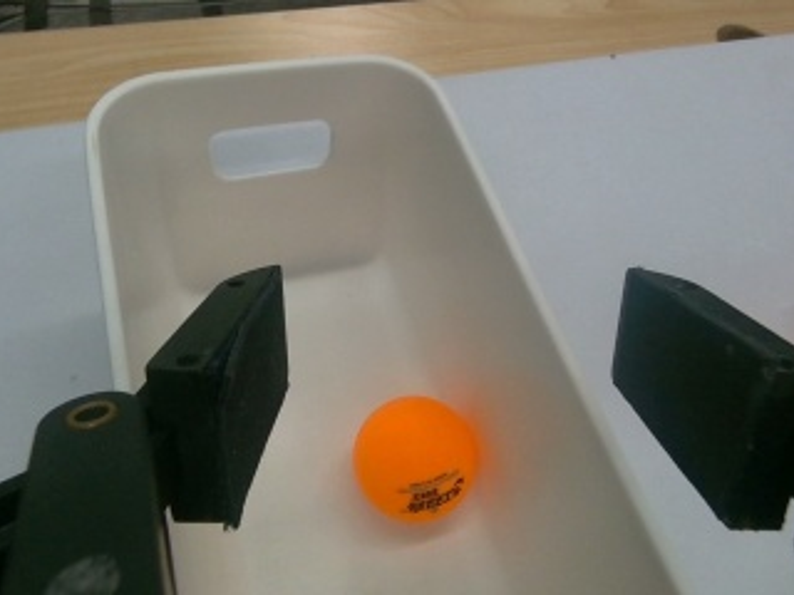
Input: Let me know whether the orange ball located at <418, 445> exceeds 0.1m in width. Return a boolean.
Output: false
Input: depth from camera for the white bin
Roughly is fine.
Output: approx. 0.19m
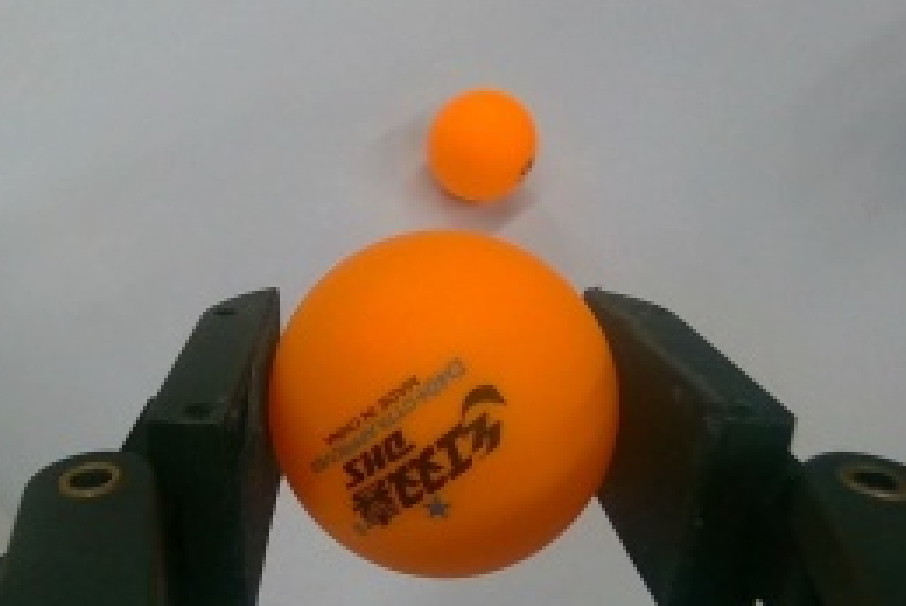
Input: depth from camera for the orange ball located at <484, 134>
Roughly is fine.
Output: approx. 0.27m
